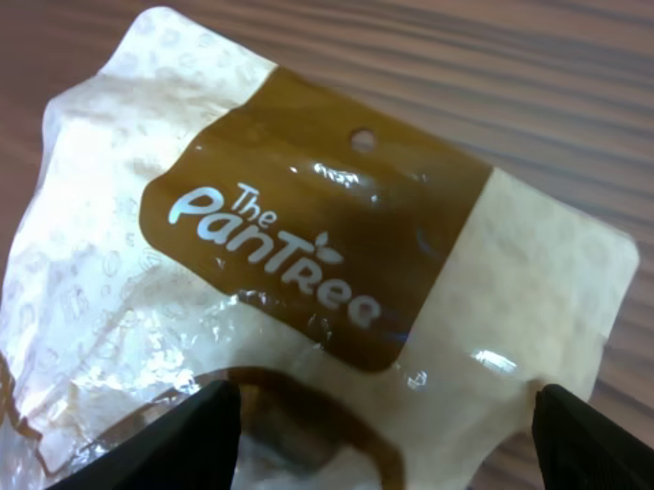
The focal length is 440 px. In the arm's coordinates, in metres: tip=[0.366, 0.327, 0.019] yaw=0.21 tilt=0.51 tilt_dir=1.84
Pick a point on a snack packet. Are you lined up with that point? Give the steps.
Snack packet: at (269, 244)
Where the gripper would land: (393, 379)
Gap right in the picture: about -0.029 m
Gap up in the picture: about 0.035 m
Picture right, in the arm's axes = (cos(yaw), sin(yaw)) = (cos(0.21), sin(0.21)) = (0.978, 0.208)
Picture up, in the arm's axes = (-sin(yaw), cos(yaw)) = (-0.208, 0.978)
Move = gap right * picture right + gap up * picture up = -0.029 * (0.978, 0.208) + 0.035 * (-0.208, 0.978) = (-0.036, 0.028) m
Target = tip + move = (0.366, 0.327) + (-0.036, 0.028) = (0.330, 0.355) m
Length of the move = sqrt((-0.036)^2 + 0.028^2) = 0.046 m
Lined up (within 0.02 m)? 0.046 >= 0.02, so no
